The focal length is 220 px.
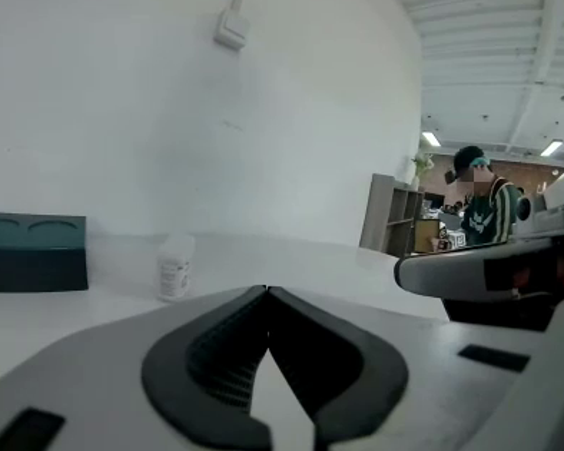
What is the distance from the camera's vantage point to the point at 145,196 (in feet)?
1.464

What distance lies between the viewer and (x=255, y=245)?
0.597m

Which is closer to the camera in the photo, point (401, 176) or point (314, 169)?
point (314, 169)

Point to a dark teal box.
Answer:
(6, 251)

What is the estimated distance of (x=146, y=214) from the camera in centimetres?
46.1

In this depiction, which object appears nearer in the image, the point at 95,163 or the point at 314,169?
the point at 95,163

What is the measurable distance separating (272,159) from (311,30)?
0.532 m

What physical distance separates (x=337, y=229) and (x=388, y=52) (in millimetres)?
1177

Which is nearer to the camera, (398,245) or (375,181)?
(375,181)

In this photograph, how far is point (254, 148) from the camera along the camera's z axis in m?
0.606

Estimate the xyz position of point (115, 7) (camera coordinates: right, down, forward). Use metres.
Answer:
(-0.359, -0.449, 0.236)

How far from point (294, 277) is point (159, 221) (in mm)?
345

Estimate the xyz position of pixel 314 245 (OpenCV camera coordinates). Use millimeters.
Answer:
(103, 66, 701)

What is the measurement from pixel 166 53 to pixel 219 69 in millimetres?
144

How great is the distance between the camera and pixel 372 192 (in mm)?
1179

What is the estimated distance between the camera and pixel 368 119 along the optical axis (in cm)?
101.1

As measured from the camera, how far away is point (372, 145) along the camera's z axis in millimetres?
1103

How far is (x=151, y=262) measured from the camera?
37.6 centimetres
